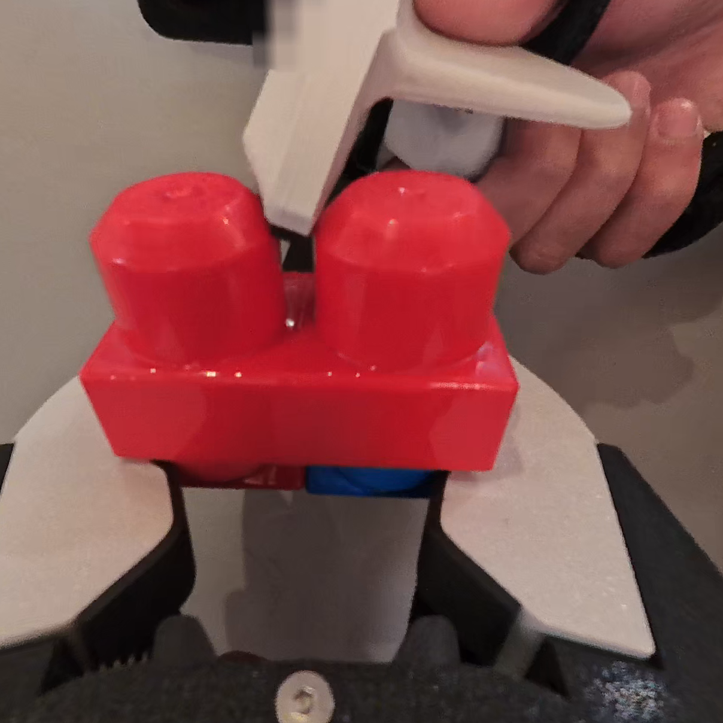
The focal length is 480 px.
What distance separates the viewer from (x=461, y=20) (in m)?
0.09

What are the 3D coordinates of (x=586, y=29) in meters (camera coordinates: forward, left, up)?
(0.103, -0.044, 0.066)

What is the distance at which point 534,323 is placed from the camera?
0.735ft

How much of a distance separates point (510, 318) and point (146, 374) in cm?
18.6

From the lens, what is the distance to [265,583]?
0.592ft

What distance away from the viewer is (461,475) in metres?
0.08

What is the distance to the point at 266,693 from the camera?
0.159ft

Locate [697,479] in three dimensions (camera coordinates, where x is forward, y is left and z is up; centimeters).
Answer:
(20.2, -12.8, -4.6)

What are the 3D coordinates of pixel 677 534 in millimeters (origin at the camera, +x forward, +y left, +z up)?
(76, -45, -26)

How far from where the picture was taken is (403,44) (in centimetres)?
7.7

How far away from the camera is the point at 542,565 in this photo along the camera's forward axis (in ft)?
0.23

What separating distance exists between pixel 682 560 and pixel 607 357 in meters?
0.16

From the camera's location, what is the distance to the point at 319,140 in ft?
0.21

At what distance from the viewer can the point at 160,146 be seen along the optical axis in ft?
0.84
